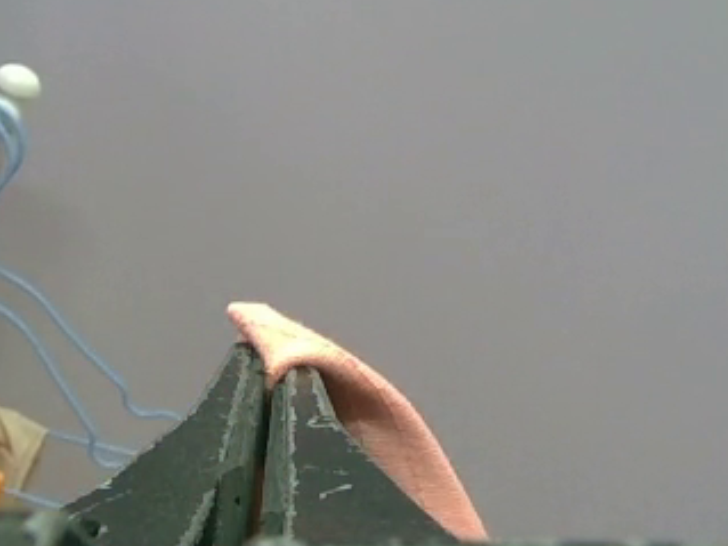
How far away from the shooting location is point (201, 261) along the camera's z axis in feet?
2.34

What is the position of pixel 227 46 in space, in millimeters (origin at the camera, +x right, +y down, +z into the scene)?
(-102, -167, 654)

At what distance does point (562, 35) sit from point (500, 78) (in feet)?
0.18

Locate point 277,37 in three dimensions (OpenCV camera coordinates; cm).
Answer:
(-6.4, -17.4, 65.5)

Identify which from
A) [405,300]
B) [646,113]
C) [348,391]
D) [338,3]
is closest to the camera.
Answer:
[348,391]

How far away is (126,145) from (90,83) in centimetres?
5.3

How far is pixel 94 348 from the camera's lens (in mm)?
732

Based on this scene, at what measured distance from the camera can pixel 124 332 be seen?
73.0cm

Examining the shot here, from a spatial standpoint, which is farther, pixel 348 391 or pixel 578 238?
pixel 578 238

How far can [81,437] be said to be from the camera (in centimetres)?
76.2

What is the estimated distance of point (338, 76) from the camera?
67.1cm

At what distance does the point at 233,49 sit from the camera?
655 millimetres

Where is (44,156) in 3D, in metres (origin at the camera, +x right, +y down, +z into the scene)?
(-0.246, -0.089, 0.671)

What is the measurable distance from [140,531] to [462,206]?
0.66 m

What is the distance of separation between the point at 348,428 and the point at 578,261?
2.072ft

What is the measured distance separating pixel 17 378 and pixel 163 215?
192mm

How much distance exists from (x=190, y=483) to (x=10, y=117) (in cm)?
51.1

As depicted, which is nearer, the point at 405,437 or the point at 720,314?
the point at 405,437

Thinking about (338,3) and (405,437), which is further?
(338,3)

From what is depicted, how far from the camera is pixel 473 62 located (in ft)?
2.21

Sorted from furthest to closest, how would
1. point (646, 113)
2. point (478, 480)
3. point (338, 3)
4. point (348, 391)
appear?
point (478, 480), point (646, 113), point (338, 3), point (348, 391)

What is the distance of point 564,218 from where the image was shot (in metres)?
0.73

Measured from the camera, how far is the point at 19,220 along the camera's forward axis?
687 millimetres
